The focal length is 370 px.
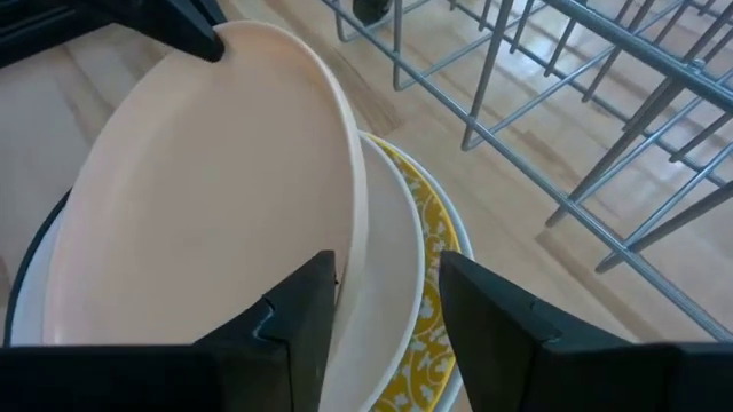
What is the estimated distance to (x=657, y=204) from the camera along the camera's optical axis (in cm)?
25.4

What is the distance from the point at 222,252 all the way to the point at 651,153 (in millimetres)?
301

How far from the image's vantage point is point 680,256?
9.25 inches

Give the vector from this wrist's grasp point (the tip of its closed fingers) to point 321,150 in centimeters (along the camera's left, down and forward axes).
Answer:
(2.8, -3.9, 3.8)

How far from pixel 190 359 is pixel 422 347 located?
162 mm

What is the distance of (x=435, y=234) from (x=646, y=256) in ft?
0.471

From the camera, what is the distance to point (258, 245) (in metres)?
0.158

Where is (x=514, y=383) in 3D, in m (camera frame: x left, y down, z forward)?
(-0.027, 0.032, 0.066)

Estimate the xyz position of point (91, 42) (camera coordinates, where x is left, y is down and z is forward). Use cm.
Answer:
(26.7, -15.6, 35.9)

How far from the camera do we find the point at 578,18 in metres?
0.118

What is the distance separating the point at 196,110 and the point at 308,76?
67mm

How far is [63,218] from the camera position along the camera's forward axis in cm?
18.0

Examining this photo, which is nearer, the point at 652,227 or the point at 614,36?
the point at 614,36

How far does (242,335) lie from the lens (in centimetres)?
6.0

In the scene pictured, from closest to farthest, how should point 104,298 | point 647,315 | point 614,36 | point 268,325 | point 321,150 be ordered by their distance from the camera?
1. point 268,325
2. point 614,36
3. point 321,150
4. point 104,298
5. point 647,315

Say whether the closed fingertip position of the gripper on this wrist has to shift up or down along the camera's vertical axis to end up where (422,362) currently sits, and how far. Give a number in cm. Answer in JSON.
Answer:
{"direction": "down", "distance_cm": 5.7}

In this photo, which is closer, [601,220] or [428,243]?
[428,243]

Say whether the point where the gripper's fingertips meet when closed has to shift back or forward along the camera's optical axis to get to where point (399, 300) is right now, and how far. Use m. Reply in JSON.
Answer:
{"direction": "forward", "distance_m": 0.061}

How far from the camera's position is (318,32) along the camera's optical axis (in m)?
0.353

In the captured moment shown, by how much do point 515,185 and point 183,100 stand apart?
21.7 cm

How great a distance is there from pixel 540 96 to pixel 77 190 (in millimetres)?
318

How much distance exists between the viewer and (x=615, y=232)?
0.245 m

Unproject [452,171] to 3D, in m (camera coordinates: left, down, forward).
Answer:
(-0.064, -0.023, 0.274)

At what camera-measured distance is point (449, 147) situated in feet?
0.934

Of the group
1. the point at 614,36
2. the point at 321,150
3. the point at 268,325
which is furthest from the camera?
the point at 321,150

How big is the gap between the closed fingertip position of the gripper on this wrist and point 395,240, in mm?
76

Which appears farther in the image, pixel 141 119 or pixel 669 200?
pixel 669 200
